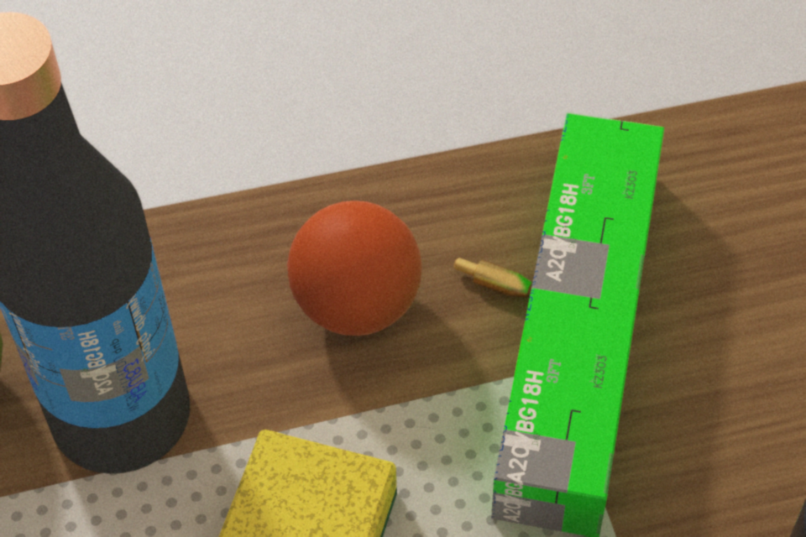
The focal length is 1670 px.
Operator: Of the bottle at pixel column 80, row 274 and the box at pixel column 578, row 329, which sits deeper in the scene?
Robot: the box
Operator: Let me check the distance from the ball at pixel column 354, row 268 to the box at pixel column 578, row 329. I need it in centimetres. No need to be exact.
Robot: 10 centimeters
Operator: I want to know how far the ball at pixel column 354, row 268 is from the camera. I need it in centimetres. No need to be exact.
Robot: 69 centimeters
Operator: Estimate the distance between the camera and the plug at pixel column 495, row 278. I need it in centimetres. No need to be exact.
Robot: 73 centimeters
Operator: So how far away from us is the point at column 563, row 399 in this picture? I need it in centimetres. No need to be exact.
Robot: 67 centimeters
